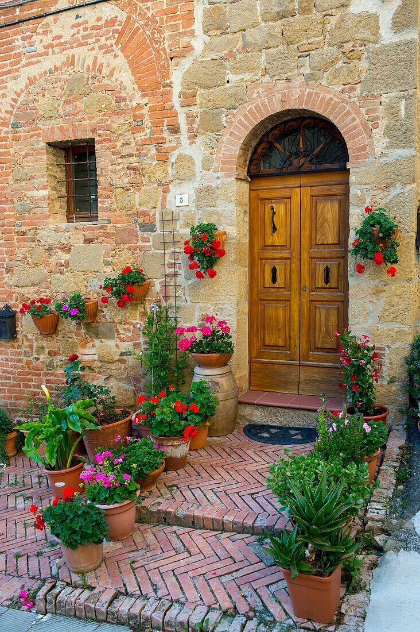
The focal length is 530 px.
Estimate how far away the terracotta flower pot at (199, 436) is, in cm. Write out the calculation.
Endpoints: (207, 422), (190, 450)
True size ≈ 32.0 cm
Apparent size = sqrt((207 - 190)^2 + (450 - 422)^2) = 33 px
Distance = focal length * true size / apparent size = 530 * 32.0 / 33 = 513.9 cm
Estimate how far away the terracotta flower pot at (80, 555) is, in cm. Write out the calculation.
Endpoints: (59, 546), (103, 546)
True size ≈ 28.4 cm
Apparent size = 103 - 59 = 44 px
Distance = focal length * true size / apparent size = 530 * 28.4 / 44 = 342.1 cm
